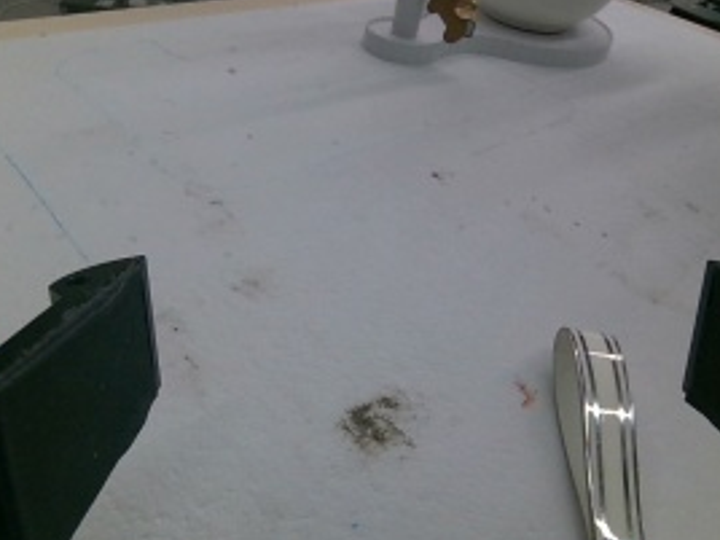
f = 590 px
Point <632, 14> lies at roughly 63.5 cm from the camera.
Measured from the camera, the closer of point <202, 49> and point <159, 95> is point <159, 95>.
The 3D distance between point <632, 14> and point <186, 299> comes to 63.1 cm.
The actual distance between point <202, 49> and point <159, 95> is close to 7.4 cm.
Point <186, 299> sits 21.5 cm from the camera.
